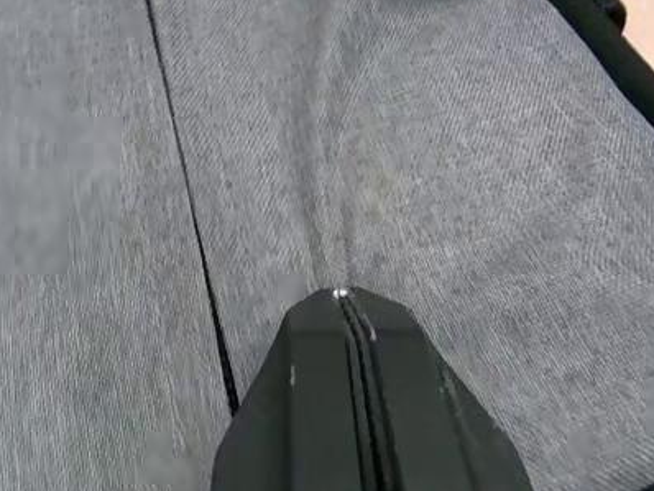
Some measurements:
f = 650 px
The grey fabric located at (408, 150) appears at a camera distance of 11.7 cm.
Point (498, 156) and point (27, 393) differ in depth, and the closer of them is point (27, 393).
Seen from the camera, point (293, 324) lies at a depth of 7.9 cm.
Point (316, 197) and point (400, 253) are 1.7 cm apart.
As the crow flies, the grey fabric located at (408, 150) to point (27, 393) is 7.5 cm.
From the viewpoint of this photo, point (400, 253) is 10.7 cm away.
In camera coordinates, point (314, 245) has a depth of 10.7 cm.
